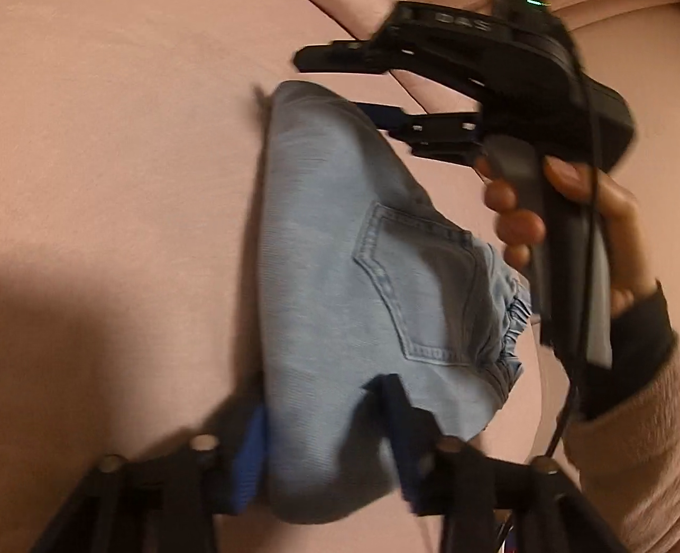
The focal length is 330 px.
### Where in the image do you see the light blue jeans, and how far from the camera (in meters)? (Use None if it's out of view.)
(332,272), 0.142 meters

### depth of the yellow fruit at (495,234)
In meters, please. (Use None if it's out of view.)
None

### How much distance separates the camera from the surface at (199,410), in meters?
0.115 meters

